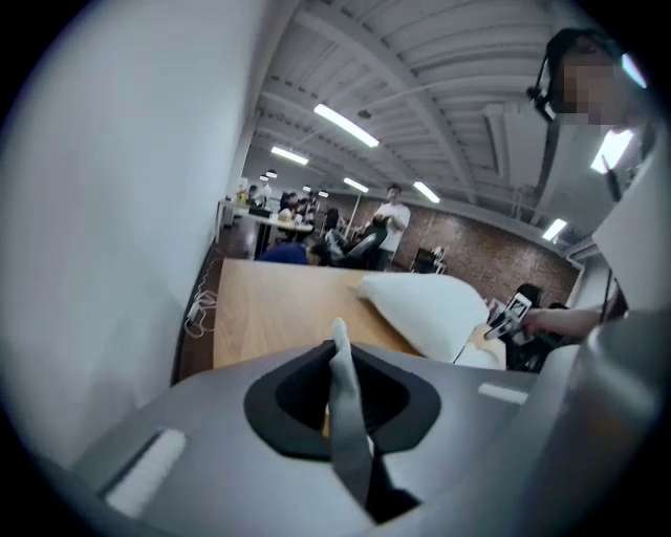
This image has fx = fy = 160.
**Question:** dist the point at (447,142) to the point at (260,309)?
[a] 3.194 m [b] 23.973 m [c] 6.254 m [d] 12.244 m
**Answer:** a

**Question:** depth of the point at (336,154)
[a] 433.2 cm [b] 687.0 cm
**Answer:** a

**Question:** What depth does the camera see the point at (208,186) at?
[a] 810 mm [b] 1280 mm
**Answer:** b

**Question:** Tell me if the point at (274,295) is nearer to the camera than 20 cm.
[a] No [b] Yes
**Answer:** a

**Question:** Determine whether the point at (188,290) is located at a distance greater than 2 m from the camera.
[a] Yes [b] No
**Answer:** b

